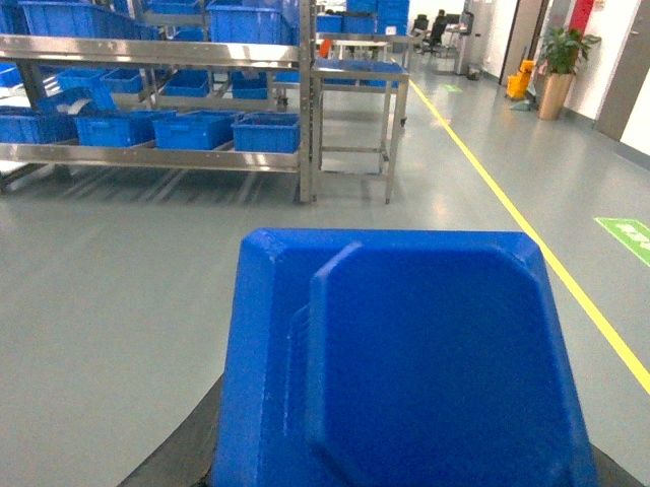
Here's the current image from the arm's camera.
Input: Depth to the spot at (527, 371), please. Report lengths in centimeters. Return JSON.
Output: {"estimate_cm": 6.2}
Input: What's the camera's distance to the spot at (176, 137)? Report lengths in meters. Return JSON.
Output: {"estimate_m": 2.272}
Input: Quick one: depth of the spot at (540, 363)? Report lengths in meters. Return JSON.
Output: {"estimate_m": 0.062}
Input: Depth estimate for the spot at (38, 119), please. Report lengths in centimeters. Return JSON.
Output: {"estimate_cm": 220.6}
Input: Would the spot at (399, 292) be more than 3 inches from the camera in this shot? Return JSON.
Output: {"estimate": false}
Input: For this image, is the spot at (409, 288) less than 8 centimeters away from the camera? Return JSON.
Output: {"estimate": true}
